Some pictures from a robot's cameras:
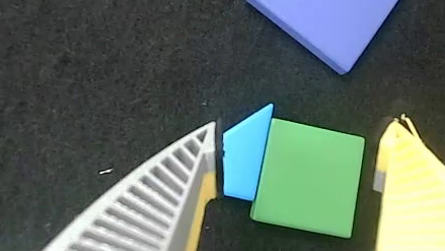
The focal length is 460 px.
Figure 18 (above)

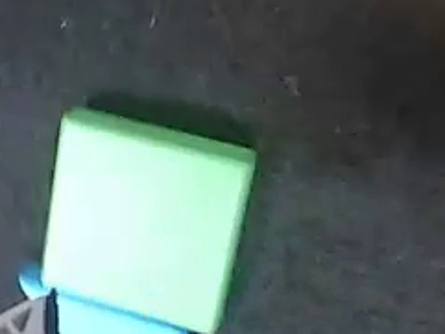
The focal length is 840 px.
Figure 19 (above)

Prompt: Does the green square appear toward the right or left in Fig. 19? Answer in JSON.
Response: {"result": "left"}

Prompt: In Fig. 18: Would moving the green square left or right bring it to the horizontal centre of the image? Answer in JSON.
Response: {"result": "left"}

